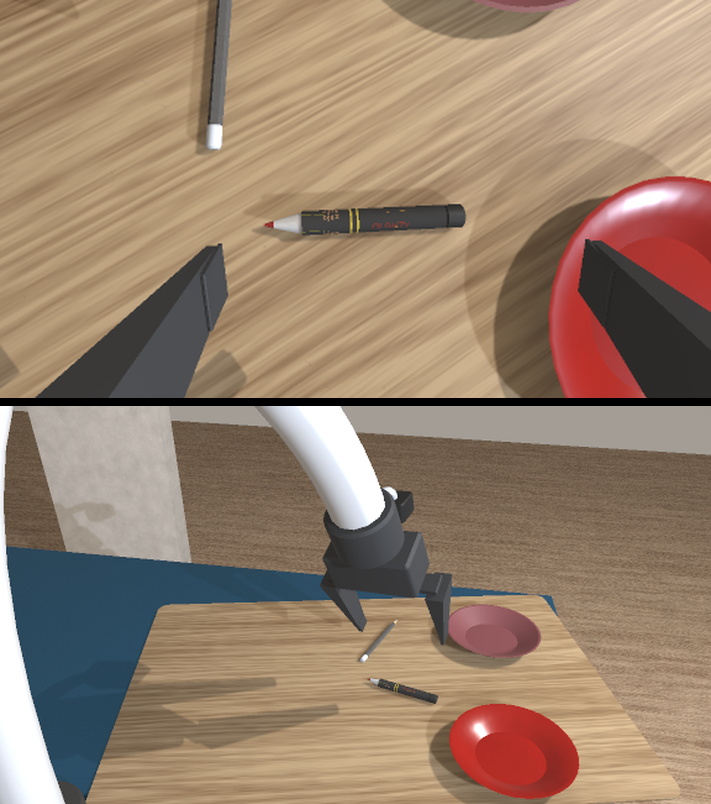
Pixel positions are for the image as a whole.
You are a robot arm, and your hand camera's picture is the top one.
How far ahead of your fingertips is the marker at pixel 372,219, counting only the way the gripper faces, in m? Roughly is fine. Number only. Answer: 0.09
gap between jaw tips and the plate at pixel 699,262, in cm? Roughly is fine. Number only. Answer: 21
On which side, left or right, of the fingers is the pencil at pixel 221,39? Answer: left
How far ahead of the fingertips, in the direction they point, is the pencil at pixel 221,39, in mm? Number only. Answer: 119
